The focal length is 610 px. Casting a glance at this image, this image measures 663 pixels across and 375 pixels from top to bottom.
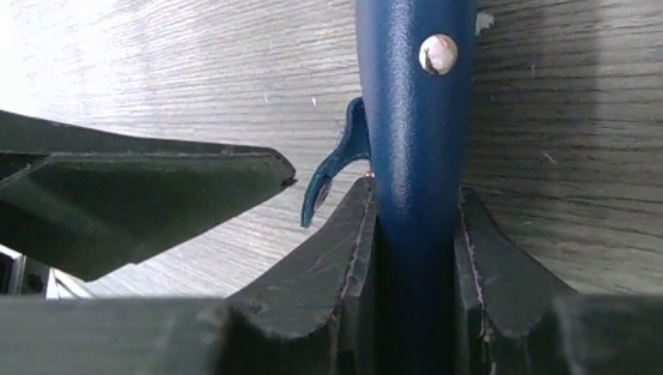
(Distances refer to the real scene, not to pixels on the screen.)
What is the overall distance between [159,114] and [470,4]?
278 millimetres

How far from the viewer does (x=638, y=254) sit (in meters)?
0.126

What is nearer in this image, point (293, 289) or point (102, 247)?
point (293, 289)

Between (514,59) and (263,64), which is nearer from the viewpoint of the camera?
(514,59)

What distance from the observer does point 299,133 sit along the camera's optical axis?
0.232 meters

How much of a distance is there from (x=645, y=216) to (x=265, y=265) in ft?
0.625

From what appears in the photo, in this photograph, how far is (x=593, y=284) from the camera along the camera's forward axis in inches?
5.43

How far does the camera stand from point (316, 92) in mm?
216

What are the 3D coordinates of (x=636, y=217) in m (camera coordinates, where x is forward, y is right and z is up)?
(0.124, 0.066, -0.007)

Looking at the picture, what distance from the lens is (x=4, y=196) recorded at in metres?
0.165

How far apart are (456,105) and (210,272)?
262mm

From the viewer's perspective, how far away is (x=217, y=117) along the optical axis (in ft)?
0.946

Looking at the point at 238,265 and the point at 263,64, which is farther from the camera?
the point at 238,265

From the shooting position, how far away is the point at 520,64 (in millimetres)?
139

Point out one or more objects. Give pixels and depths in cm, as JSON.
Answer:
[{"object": "card holder", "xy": [414, 97], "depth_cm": 9.9}]

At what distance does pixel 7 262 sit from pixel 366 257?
13.9cm

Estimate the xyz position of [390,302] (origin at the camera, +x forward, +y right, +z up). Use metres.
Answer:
(0.115, 0.011, -0.021)

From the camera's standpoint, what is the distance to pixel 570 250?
14.1 cm
